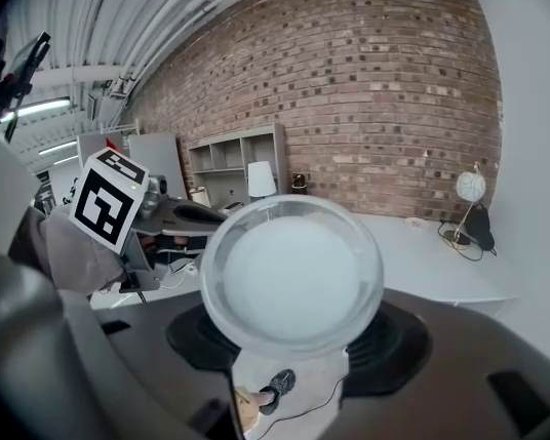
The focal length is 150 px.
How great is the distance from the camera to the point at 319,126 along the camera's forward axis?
31.33 inches

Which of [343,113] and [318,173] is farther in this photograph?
[318,173]

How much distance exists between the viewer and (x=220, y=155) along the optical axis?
117.1 cm

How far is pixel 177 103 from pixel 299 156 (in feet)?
5.009

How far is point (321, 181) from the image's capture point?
93.7 cm

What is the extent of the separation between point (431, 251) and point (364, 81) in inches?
36.19

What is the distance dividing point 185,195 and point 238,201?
2.458 feet

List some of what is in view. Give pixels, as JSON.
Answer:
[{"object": "cup", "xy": [291, 277]}]

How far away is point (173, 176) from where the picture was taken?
1.486 m

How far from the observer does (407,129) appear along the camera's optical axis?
56.2 cm

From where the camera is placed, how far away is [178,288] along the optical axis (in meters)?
1.452

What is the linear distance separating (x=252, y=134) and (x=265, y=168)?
28.5 cm

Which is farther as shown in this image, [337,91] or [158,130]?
[158,130]

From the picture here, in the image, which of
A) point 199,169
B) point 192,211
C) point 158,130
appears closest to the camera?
point 192,211

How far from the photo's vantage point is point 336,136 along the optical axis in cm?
77.6

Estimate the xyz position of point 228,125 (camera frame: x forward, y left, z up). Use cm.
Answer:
(110.6, 38.8, 74.1)

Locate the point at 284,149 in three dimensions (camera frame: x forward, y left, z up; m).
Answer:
(0.944, -0.056, 0.457)

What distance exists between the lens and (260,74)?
808 millimetres
